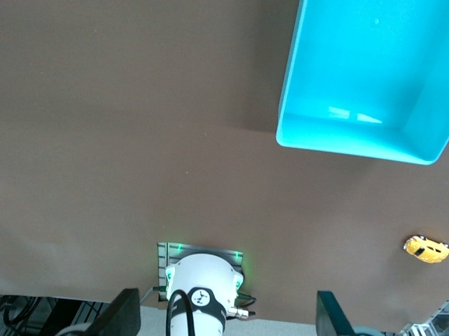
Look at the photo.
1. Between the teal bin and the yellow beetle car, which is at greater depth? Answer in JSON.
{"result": "yellow beetle car"}
